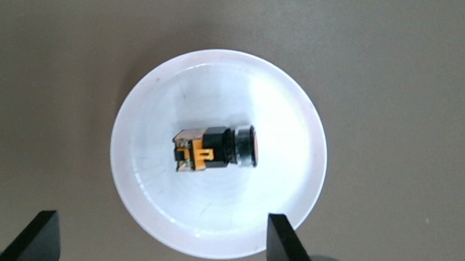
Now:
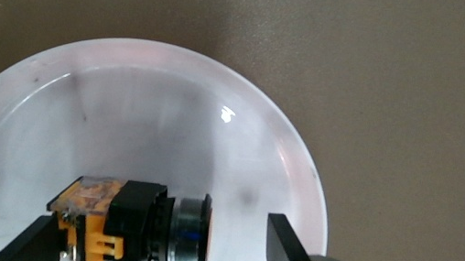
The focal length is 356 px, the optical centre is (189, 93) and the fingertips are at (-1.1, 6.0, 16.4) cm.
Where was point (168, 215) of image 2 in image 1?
[233, 137]
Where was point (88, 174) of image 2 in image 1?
[186, 127]
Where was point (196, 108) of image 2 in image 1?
[241, 81]
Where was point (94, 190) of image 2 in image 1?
[192, 133]
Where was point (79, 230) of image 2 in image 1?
[190, 149]
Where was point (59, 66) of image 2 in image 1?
[168, 71]
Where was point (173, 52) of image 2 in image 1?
[226, 53]
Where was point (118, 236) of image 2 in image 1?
[210, 148]
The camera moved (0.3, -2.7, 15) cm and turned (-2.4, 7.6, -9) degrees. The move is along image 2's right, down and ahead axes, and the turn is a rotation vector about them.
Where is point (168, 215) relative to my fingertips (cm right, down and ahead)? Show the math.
Same point in image 1: (233, 137)
Lens distortion: small
Corrected for the turn = (233, 137) rotated by (2.4, -7.6, 9) degrees = (179, 124)
Shift in y = 124 - 215 = -91 px
Pixels from centre = 124 - 93 = 31 px
Depth = (focal length * move down - pixels from centre * move ahead) / shift = (356 * (-2.7) - 31 * 15) / (-91) = (-961.2 - 465) / (-91) = -1426.2 / (-91) = 15.7 cm
Right of the camera = (x - centre x) * depth / focal length = (168 - 189) * 15.7 / 356 = -0.9 cm
Down from the camera = (y - centre y) * depth / focal length = (215 - 93) * 15.7 / 356 = 5.4 cm
Offset = (right, down, depth) - fingertips = (-0.9, 5.4, 15.7) - (-1.1, 6.0, 16.4) = (0.2, -0.6, -0.7) cm
Is that point where the fingertips would close? yes
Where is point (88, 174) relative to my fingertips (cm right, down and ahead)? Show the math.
Same point in image 1: (186, 127)
Lens distortion: small
Corrected for the turn = (186, 127) rotated by (2.4, -7.6, 9) degrees = (135, 108)
Shift in y = 108 - 174 = -66 px
Pixels from centre = 108 - 93 = 15 px
Depth = (focal length * move down - pixels from centre * move ahead) / shift = (356 * (-2.7) - 15 * 15) / (-66) = (-961.2 - 225) / (-66) = -1186.2 / (-66) = 18.0 cm
Right of the camera = (x - centre x) * depth / focal length = (88 - 189) * 18.0 / 356 = -5.1 cm
Down from the camera = (y - centre y) * depth / focal length = (174 - 93) * 18.0 / 356 = 4.1 cm
Offset = (right, down, depth) - fingertips = (-5.1, 4.1, 18.0) - (-1.1, 6.0, 16.4) = (-4.0, -1.9, 1.6) cm
Is that point where the fingertips would close? no
